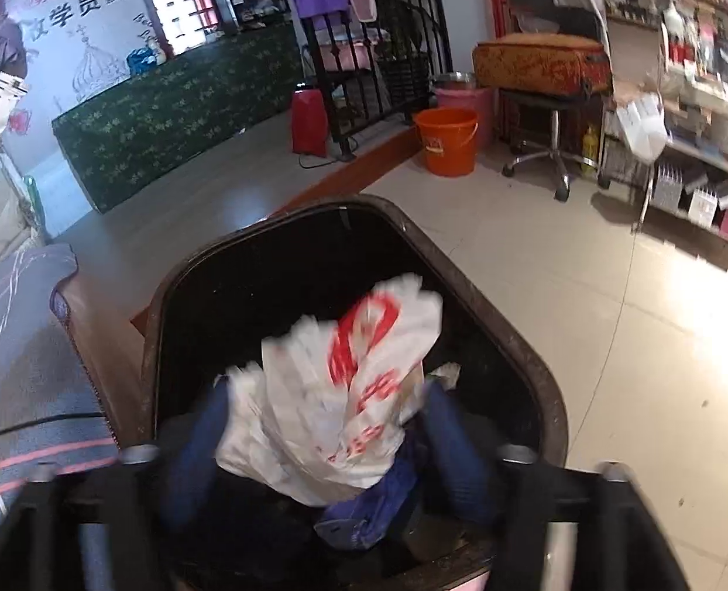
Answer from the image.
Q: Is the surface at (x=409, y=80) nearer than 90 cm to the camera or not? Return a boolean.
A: false
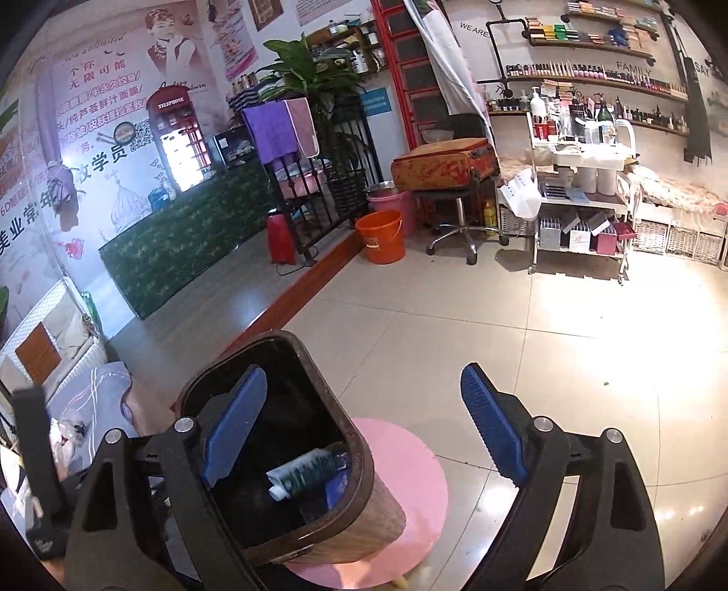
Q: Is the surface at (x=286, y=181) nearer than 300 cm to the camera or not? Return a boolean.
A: true
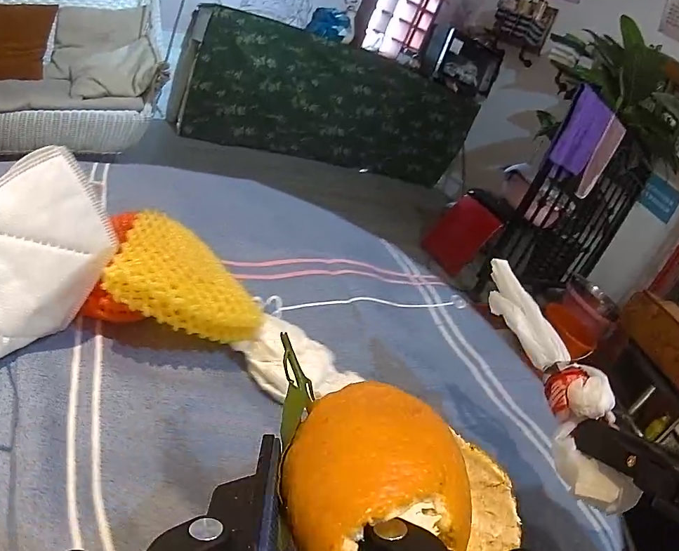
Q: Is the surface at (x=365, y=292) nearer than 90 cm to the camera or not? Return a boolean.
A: true
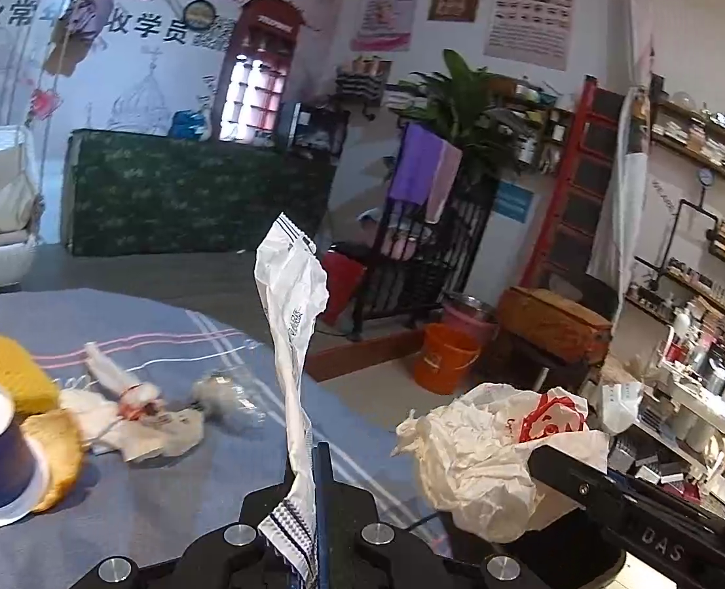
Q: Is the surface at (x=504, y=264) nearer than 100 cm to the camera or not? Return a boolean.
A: false
